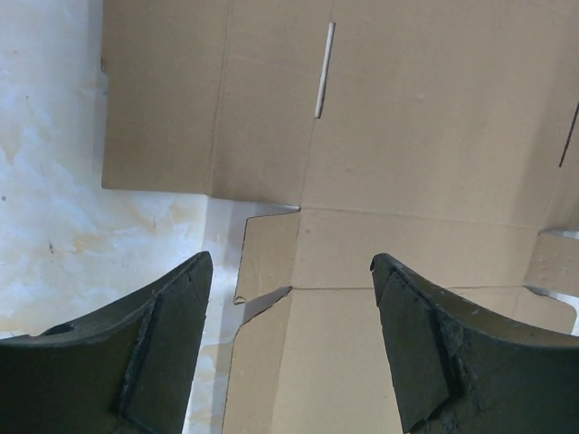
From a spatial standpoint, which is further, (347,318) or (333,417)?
(333,417)

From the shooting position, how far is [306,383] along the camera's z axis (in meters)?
0.28

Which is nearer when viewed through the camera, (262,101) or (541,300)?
(262,101)

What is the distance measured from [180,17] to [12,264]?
164 mm

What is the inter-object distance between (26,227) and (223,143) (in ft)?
0.38

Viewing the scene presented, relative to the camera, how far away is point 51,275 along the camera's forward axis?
7.86 inches

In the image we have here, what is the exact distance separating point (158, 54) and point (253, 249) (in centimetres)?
12.7

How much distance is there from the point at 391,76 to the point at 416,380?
209 mm

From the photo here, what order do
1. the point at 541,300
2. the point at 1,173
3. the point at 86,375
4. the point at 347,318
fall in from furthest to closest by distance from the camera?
the point at 541,300, the point at 347,318, the point at 1,173, the point at 86,375

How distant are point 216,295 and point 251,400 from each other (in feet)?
0.31

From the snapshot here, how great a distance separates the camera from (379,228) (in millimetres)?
274

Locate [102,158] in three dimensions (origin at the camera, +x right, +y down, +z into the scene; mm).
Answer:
(-106, -33, 195)

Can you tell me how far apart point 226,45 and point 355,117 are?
96mm

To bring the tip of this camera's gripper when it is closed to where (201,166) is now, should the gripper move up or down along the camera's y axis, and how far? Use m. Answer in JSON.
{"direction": "up", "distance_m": 0.050}

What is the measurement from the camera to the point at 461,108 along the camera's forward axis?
274 mm

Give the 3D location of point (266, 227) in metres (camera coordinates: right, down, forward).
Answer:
(-0.018, 0.007, 0.237)

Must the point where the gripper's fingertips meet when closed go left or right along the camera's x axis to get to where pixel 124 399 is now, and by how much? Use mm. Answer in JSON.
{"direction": "left", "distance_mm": 37}

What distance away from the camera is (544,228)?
1.135 feet

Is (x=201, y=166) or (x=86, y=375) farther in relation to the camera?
(x=201, y=166)

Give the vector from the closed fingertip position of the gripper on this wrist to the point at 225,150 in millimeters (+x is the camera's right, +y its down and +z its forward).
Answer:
(-43, -60, 69)

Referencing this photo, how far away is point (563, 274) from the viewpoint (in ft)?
1.10

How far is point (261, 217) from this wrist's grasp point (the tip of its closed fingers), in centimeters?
9.0

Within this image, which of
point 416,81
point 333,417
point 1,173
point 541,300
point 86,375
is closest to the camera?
point 86,375

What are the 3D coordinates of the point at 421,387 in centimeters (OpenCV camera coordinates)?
(3.5, 4.6, 9.6)

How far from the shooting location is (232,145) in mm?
219

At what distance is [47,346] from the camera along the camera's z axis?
0.05m

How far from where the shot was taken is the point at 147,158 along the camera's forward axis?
0.666ft
